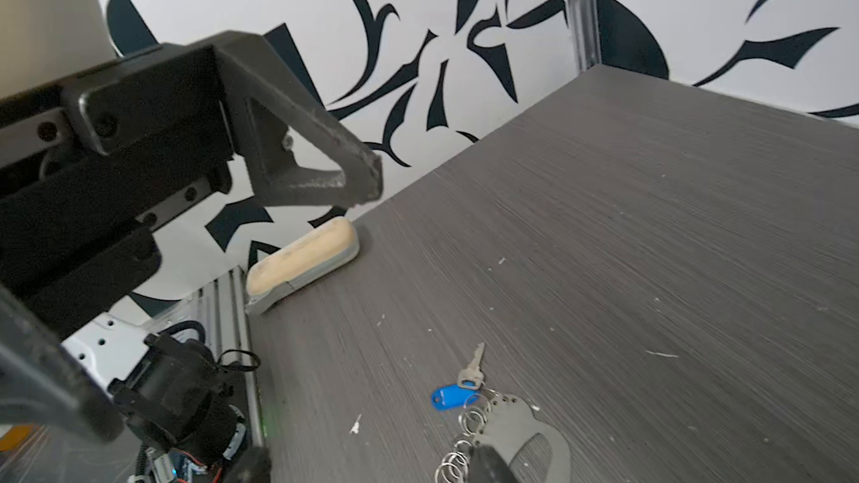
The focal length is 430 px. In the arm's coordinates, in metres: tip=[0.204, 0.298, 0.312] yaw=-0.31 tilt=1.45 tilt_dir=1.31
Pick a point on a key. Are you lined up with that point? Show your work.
Key: pixel (471, 370)
Spot straight below the gripper: below the image
Offset right in the image ≈ -0.008 m
Offset up in the image ≈ 0.231 m
Image right, in the arm's axes = (cos(yaw), sin(yaw)) = (cos(-0.31), sin(-0.31)) = (0.952, -0.305)
Image up, in the arm's axes = (-sin(yaw), cos(yaw)) = (0.305, 0.952)
Move = offset right · image right + offset up · image up = -0.008 · (0.952, -0.305) + 0.231 · (0.305, 0.952) = (0.063, 0.222) m
Goal = tip + move = (0.204, 0.298) + (0.063, 0.222) = (0.267, 0.520) m
Distance to move = √(0.063² + 0.222²) = 0.231 m
Lined up (within 0.02 m)? 0.231 ≥ 0.02, so no
